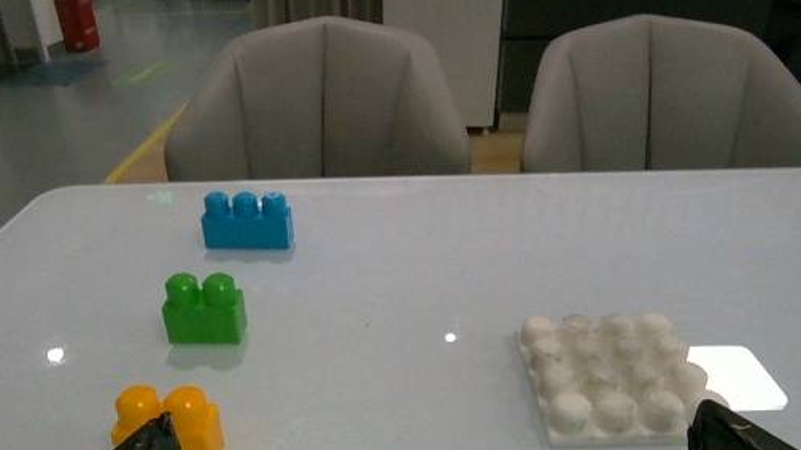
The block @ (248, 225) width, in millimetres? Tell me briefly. From the image, the width of the block @ (248, 225) is estimated at 63 millimetres.
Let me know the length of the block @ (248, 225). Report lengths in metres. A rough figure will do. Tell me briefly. In real life, the block @ (248, 225) is about 0.10 metres long.
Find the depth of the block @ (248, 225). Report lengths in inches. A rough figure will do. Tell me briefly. The estimated depth of the block @ (248, 225) from the camera is 28 inches.
